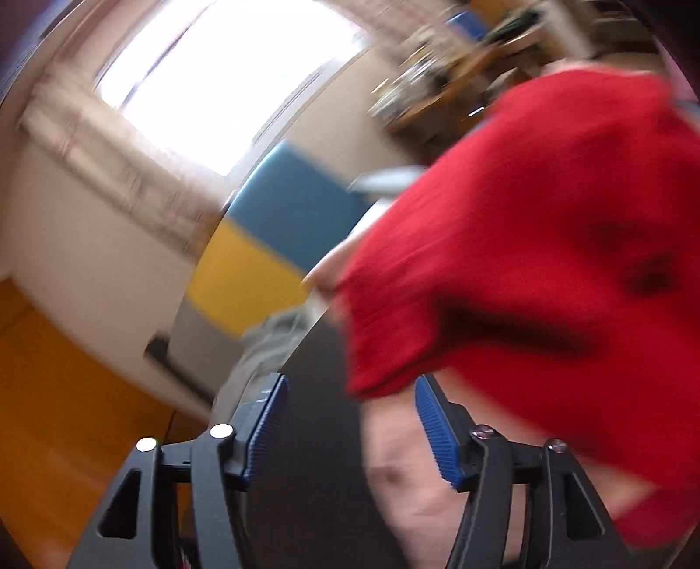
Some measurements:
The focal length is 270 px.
Prompt: How far does the camera sit from the spot at <294, 301>?
[A] 1044 mm [B] 2007 mm
Response: [A]

Prompt: Could you check which is nearer to the camera, the spot at <301, 140> or the spot at <329, 515>?
[A] the spot at <329, 515> [B] the spot at <301, 140>
Response: [A]

Prompt: Which of these is closer to the viewer: the spot at <201, 217> or the spot at <163, 400>?
[A] the spot at <201, 217> [B] the spot at <163, 400>
Response: [A]

Prompt: which is nearer, the spot at <228, 260> or the spot at <321, 293>
[A] the spot at <321, 293> [B] the spot at <228, 260>
Response: [A]

Prompt: Between the spot at <163, 400> and the spot at <201, 217>, what's the distance?
[A] 2638 mm [B] 11530 mm [C] 5516 mm [D] 1262 mm
Response: [D]

Prompt: The spot at <228, 260> is how far from the spot at <301, 140>?
[A] 320 mm [B] 656 mm [C] 940 mm [D] 458 mm
Response: [B]

Prompt: Length of the straight line joining the spot at <329, 515> and the spot at <321, 293>?
[A] 87 mm [B] 311 mm [C] 588 mm [D] 164 mm
Response: [B]

